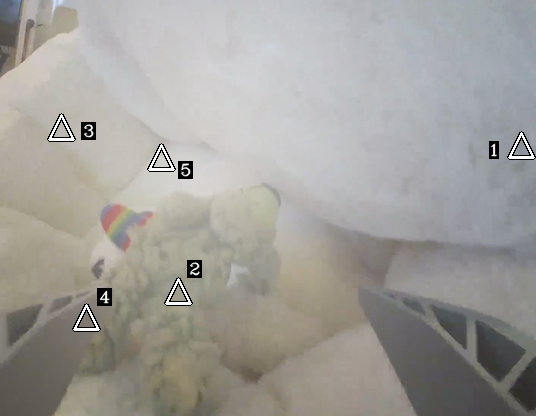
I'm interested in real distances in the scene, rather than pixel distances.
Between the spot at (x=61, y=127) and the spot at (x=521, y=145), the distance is 35.9 centimeters.
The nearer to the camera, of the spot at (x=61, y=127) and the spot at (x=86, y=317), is the spot at (x=86, y=317).
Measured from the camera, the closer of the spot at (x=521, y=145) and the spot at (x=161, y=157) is the spot at (x=521, y=145).
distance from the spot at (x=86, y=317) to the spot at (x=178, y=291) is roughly 6.6 centimeters
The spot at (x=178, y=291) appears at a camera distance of 16.1 centimeters.
